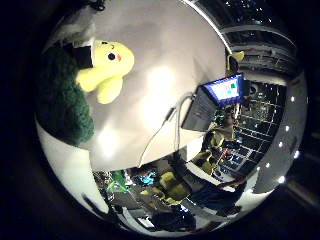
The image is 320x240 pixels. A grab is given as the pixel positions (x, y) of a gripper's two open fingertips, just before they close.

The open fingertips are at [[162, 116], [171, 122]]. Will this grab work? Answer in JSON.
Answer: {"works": true}

